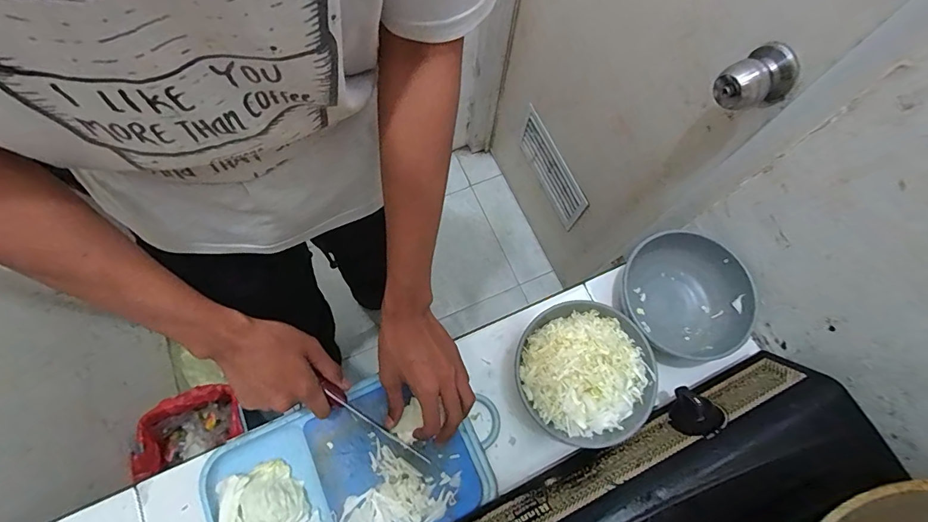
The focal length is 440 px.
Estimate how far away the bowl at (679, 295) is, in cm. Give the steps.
Edges: (618, 293), (755, 293)
True size ≈ 17.7 cm
Size in pixels = 755 − 618 = 137 px
Depth = focal length × true size / size in pixels = 440 × 17.7 / 137 = 56.8 cm
